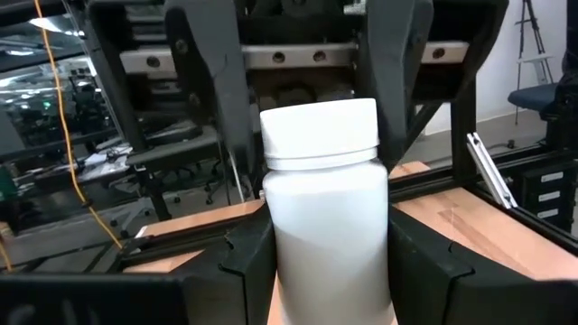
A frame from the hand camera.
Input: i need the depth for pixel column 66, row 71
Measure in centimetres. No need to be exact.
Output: Its depth is about 303 centimetres.
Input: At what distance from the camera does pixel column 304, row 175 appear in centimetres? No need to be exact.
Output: The camera is 8 centimetres from pixel column 304, row 175.
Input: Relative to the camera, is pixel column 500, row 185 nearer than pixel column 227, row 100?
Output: No.
